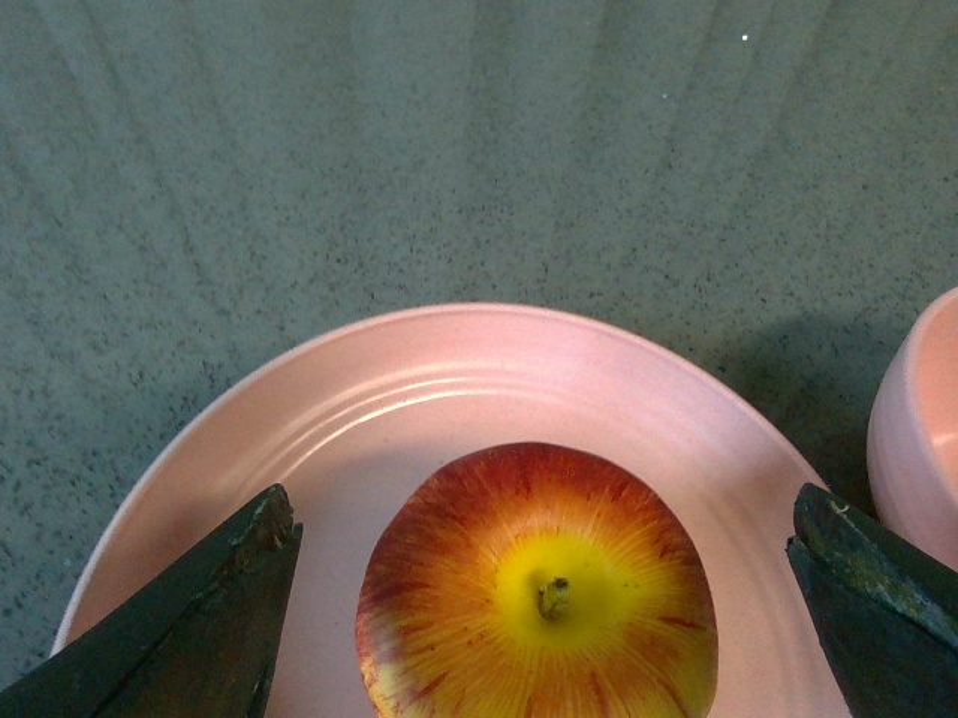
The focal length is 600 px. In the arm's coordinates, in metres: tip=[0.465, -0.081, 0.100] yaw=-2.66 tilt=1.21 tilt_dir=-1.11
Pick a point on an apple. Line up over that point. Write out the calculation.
Apple: at (536, 587)
Where the gripper would land: (522, 519)
Offset right in the picture ≈ 0.002 m
Offset up in the picture ≈ -0.011 m
Picture right, in the arm's axes = (cos(yaw), sin(yaw)) = (cos(-2.66), sin(-2.66)) = (-0.886, -0.463)
Picture up, in the arm's axes = (-sin(yaw), cos(yaw)) = (0.463, -0.886)
Move = offset right * picture right + offset up * picture up = 0.002 * (-0.886, -0.463) + (-0.011) * (0.463, -0.886) = (-0.007, 0.009) m
Target = tip + move = (0.465, -0.081) + (-0.007, 0.009) = (0.458, -0.072) m
Distance to move = sqrt((-0.007)^2 + 0.009^2) = 0.011 m
Lined up to begin with (within 0.02 m)? 0.011 < 0.02, so yes
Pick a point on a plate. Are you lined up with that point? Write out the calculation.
Plate: at (348, 419)
Where the gripper would land: (522, 519)
Offset right in the picture ≈ -0.044 m
Offset up in the picture ≈ 0.056 m
Picture right, in the arm's axes = (cos(yaw), sin(yaw)) = (cos(-2.66), sin(-2.66)) = (-0.886, -0.463)
Picture up, in the arm's axes = (-sin(yaw), cos(yaw)) = (0.463, -0.886)
Move = offset right * picture right + offset up * picture up = -0.044 * (-0.886, -0.463) + 0.056 * (0.463, -0.886) = (0.065, -0.029) m
Target = tip + move = (0.465, -0.081) + (0.065, -0.029) = (0.530, -0.110) m
Distance to move = sqrt(0.065^2 + (-0.029)^2) = 0.071 m
Lined up (within 0.02 m)? 0.071 >= 0.02, so no
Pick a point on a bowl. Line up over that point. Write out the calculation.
Bowl: at (913, 425)
Where the gripper would land: (522, 519)
Offset right in the picture ≈ 0.099 m
Offset up in the picture ≈ 0.034 m
Picture right, in the arm's axes = (cos(yaw), sin(yaw)) = (cos(-2.66), sin(-2.66)) = (-0.886, -0.463)
Picture up, in the arm's axes = (-sin(yaw), cos(yaw)) = (0.463, -0.886)
Move = offset right * picture right + offset up * picture up = 0.099 * (-0.886, -0.463) + 0.034 * (0.463, -0.886) = (-0.072, -0.076) m
Target = tip + move = (0.465, -0.081) + (-0.072, -0.076) = (0.393, -0.157) m
Distance to move = sqrt((-0.072)^2 + (-0.076)^2) = 0.105 m
Lined up to begin with (within 0.02 m)? 0.105 >= 0.02, so no
